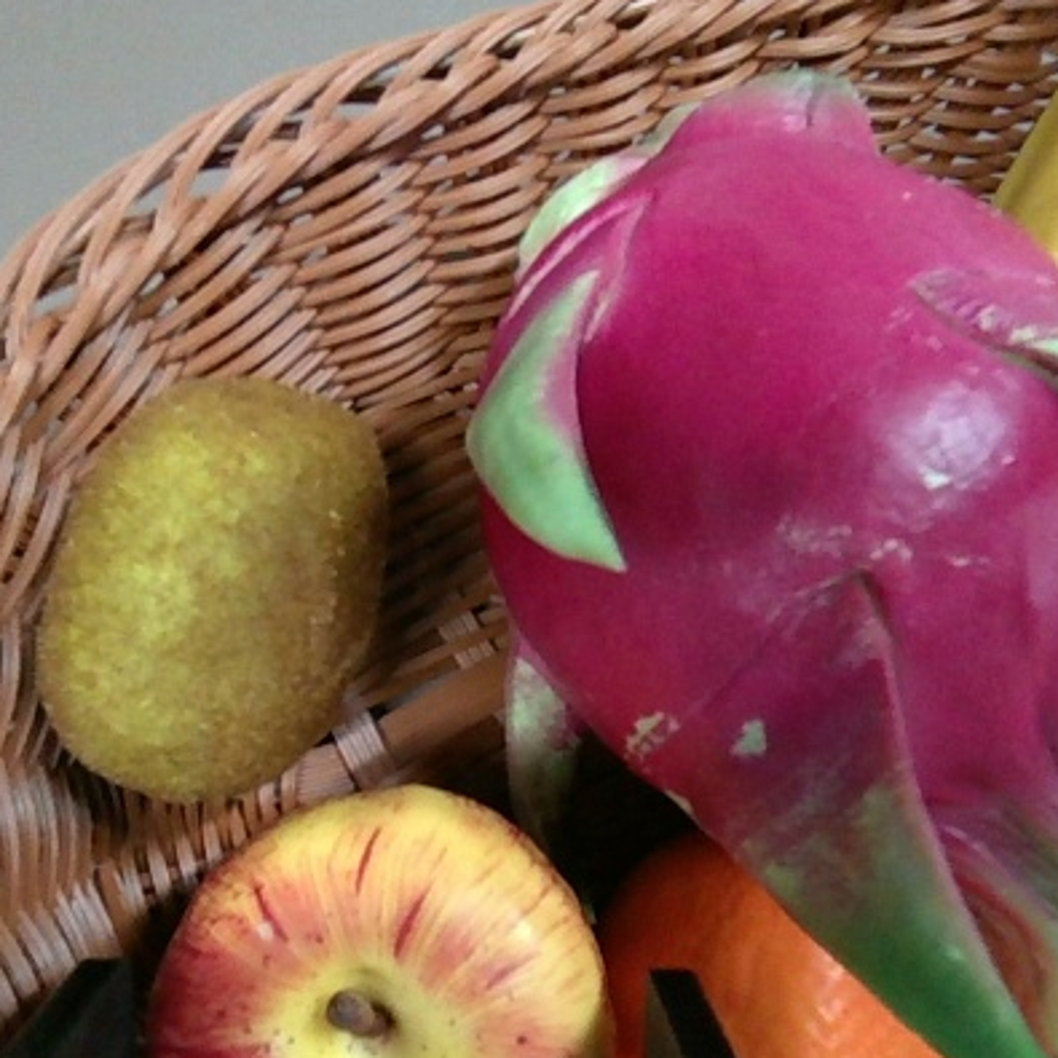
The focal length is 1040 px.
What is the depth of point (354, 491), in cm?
16.0
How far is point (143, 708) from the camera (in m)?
0.150
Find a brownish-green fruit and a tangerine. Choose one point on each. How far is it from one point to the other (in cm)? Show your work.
Brownish-green fruit: pixel (212, 587), depth ~ 14.7 cm
Tangerine: pixel (794, 1000), depth ~ 15.4 cm
Difference in the image plane ~ 10.4 cm
Depth difference = 15.4 - 14.7 = 0.7 cm
Total distance = sqrt(difference in the image plane**2 + depth difference**2) = sqrt(10.4**2 + 0.7**2) = 10.4 cm
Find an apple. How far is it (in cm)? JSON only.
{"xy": [381, 1029], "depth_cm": 15.0}
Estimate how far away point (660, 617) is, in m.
0.136
